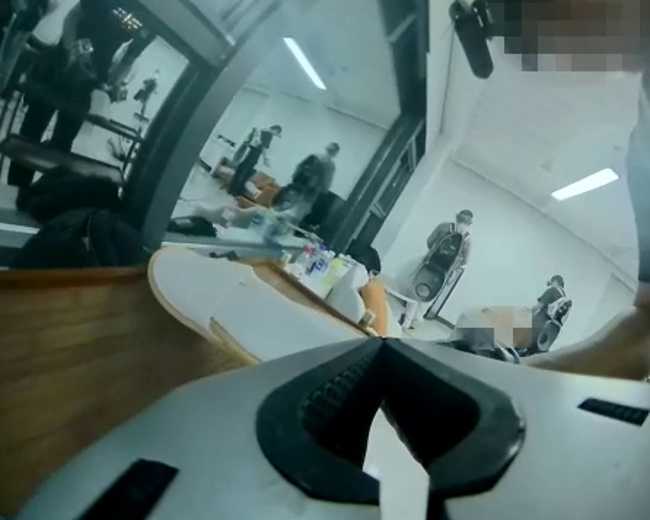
How far is the point at (564, 147) from where the picture was taken, in metres? Reply in plain English.
Roughly 1.36 meters.
What is the depth value of the point at (449, 47), in metres? Reply in plain English.
Around 1.11 meters.
The point at (521, 204) vs the point at (316, 373), which is nearer the lens? Reply in plain English.
The point at (316, 373) is nearer.
Is the point at (423, 179) nearer to the point the photo was taken from than the point at (486, 276)? (Y/N)
Y
What depth would a depth sensor at the camera report for the point at (382, 184), in metres? Reply in plain English.
I'd say 2.01 meters.
